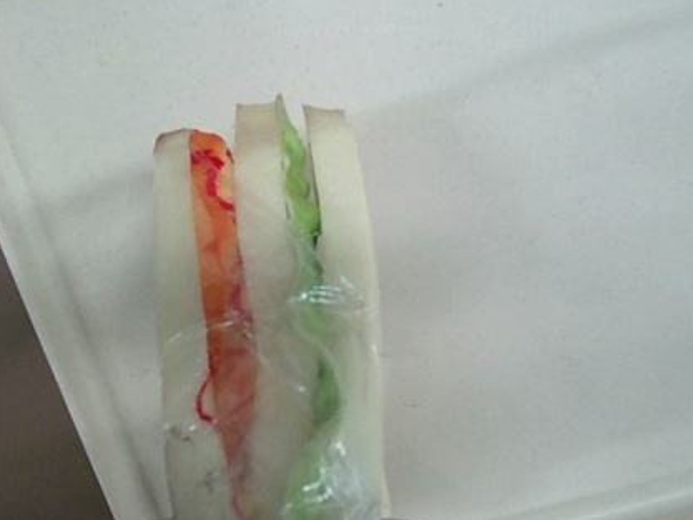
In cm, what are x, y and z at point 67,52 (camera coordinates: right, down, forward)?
(-8.9, -6.6, 20.8)

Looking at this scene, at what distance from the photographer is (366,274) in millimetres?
115

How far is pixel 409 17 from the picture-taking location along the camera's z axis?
8.23 inches

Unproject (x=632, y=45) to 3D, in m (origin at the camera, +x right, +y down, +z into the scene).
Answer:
(0.094, -0.070, 0.213)

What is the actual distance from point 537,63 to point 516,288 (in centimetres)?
7.6

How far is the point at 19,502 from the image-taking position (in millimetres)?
243

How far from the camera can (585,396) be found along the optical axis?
0.24m

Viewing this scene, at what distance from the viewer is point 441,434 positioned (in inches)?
9.48

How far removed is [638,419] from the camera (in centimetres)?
24.2

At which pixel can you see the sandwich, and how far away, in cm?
[265,376], 10.6 cm

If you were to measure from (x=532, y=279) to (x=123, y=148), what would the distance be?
147 mm

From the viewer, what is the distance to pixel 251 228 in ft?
0.38

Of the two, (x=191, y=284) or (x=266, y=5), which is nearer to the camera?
(x=191, y=284)

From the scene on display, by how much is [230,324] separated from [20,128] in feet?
0.47

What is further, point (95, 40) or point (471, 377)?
point (471, 377)

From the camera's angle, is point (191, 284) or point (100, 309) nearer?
point (191, 284)

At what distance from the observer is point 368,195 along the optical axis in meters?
0.22
